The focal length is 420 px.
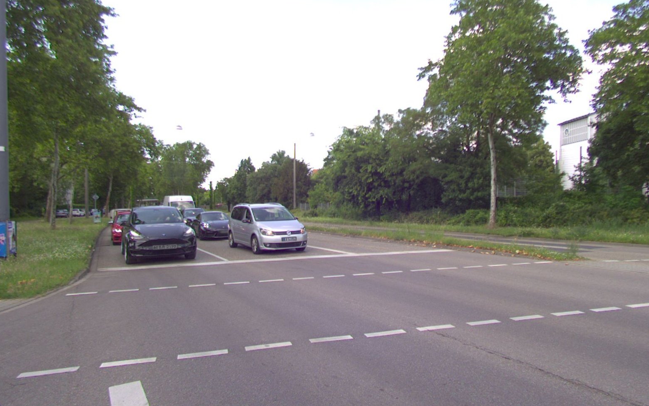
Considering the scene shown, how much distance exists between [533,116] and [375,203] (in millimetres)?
15810

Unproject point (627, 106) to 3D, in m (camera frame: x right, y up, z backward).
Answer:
(16.06, 4.94, -22.08)

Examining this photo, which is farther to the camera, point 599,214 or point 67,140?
point 67,140

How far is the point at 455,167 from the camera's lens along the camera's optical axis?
98.5 feet

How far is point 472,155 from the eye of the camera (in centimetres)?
3310

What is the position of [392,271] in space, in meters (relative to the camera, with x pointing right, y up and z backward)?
(1.55, -1.52, -9.42)

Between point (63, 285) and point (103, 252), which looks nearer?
point (63, 285)

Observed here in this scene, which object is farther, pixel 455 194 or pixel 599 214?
pixel 455 194

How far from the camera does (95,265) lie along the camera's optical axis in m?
11.8

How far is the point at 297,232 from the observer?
13354mm

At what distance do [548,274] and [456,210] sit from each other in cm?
2676

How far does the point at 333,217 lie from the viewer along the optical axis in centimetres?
4714

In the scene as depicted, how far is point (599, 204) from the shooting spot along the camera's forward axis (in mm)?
25192

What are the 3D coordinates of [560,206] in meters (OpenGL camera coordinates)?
(14.71, -0.23, -25.87)

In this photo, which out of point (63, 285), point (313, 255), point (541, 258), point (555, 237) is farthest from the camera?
point (555, 237)

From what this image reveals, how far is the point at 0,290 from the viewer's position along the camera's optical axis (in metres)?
7.58

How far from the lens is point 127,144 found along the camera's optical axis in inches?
1574

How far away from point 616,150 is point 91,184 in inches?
2408

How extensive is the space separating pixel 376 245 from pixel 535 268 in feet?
23.2

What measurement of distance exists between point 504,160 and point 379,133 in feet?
35.3

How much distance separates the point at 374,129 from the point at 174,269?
29476mm

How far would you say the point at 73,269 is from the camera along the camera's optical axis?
9544mm

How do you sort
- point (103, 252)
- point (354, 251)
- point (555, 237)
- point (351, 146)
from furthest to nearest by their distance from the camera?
1. point (351, 146)
2. point (555, 237)
3. point (103, 252)
4. point (354, 251)
